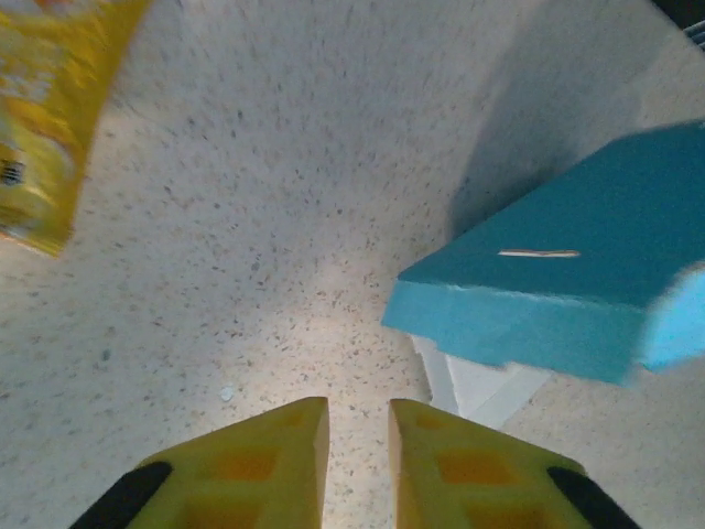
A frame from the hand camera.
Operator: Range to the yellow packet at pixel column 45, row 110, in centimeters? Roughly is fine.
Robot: About 17 centimeters
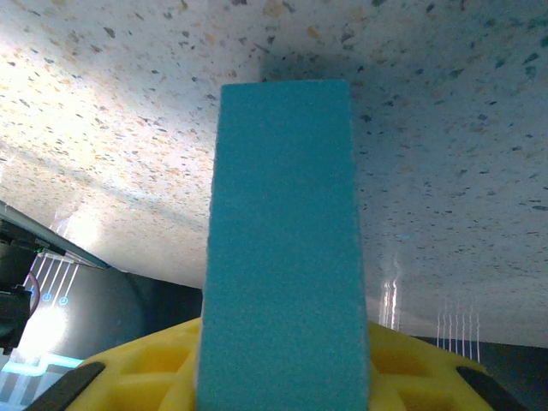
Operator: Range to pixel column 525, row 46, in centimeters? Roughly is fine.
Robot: About 6 centimeters
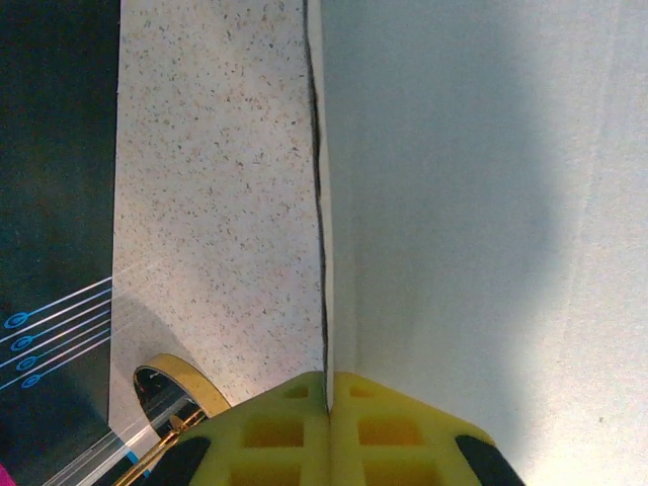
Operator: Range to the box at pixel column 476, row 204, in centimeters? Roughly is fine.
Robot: About 17 centimeters
